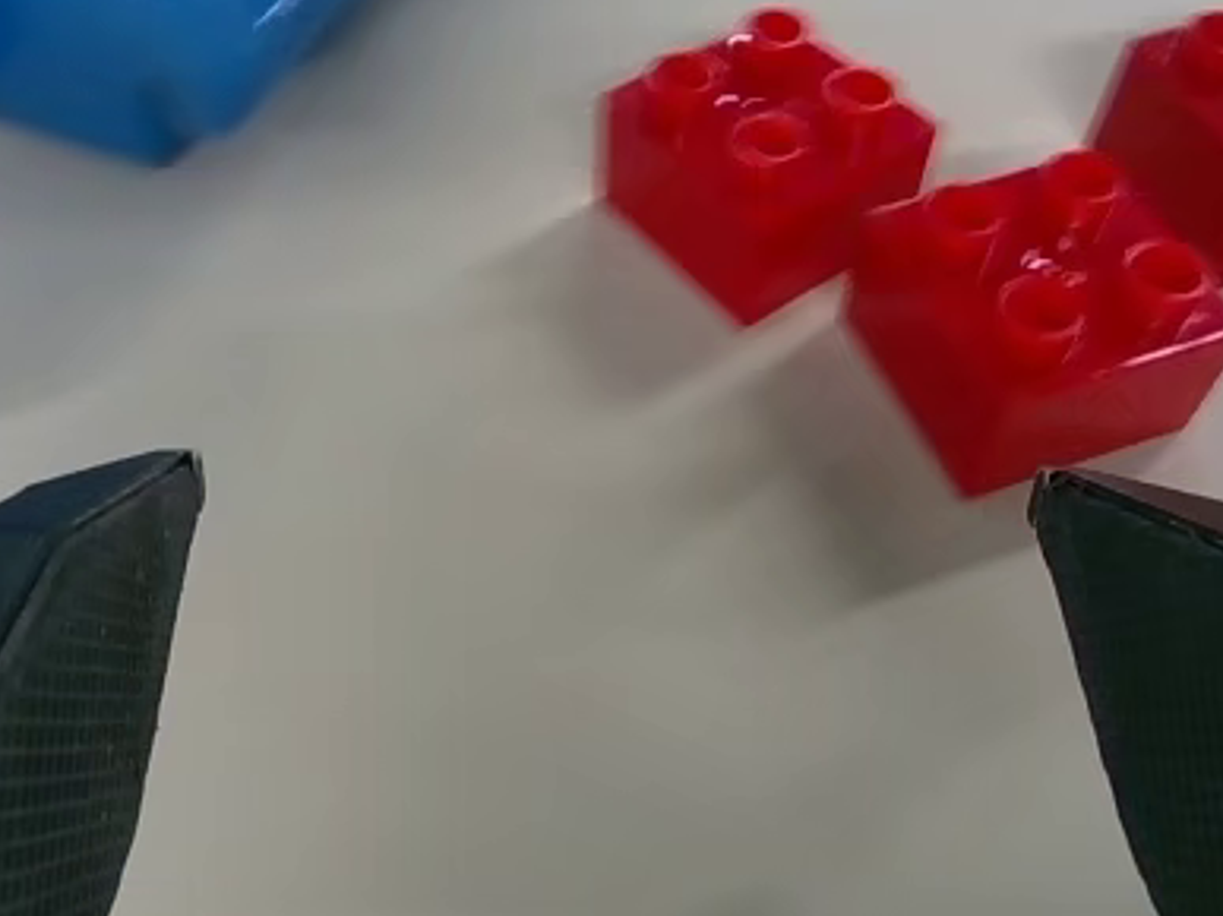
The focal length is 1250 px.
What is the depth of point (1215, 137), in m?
0.160
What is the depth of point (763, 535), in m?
0.152
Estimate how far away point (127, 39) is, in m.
0.158
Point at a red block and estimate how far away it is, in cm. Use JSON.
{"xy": [753, 150], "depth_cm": 15.8}
